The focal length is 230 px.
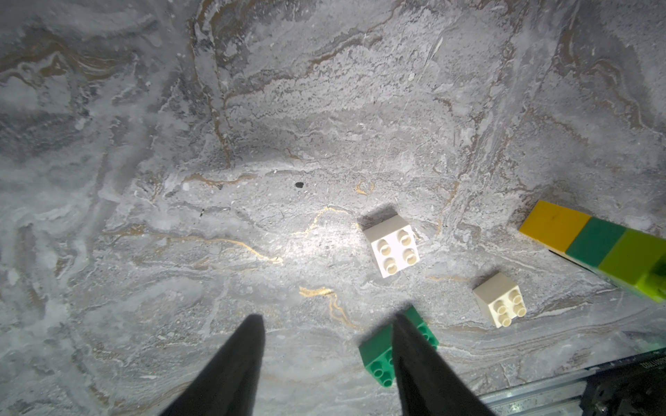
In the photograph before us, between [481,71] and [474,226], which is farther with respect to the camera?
[474,226]

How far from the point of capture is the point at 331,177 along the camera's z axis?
17.2 centimetres

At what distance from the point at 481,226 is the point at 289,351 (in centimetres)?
19.9

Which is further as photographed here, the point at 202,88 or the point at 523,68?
the point at 523,68

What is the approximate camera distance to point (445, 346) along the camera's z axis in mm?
240

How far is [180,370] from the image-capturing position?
194 millimetres

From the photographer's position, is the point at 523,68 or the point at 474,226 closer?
the point at 523,68

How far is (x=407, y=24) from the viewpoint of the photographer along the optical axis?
15.2 centimetres

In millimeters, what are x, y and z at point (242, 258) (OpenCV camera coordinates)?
(-65, 42, 177)

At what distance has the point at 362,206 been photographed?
0.598 feet

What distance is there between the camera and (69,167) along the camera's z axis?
0.144 meters

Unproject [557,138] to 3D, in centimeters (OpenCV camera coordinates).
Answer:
(18.8, -4.8, 19.2)

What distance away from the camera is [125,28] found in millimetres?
130

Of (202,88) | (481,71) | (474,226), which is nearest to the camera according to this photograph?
(202,88)

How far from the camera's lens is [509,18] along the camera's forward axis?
16.0 centimetres

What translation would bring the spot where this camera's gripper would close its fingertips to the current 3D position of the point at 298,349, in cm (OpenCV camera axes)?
(-2.8, 7.5, 11.4)

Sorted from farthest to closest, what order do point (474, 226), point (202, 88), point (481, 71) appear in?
point (474, 226), point (481, 71), point (202, 88)

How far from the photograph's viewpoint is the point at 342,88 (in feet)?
0.513

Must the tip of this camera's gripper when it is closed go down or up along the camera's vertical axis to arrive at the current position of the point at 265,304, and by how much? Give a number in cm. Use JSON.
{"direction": "down", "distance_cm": 3.0}

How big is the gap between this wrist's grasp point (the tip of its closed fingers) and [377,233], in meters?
0.093

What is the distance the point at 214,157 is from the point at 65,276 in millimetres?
129

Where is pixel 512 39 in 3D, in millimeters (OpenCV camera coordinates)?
(130, -106, 165)

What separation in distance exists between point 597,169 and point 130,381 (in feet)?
1.414

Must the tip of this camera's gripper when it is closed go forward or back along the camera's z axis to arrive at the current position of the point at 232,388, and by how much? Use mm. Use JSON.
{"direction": "back", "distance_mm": 26}

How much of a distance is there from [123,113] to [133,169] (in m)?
0.031

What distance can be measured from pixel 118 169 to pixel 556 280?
0.390m

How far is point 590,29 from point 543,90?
4.8 centimetres
